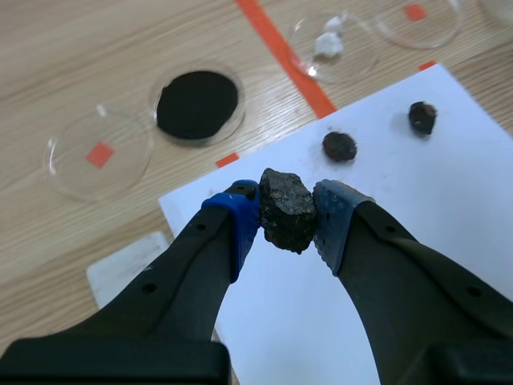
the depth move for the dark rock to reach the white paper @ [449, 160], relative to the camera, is farther
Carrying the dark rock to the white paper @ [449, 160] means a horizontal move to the right in the frame.
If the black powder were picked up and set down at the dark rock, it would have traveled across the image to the right.
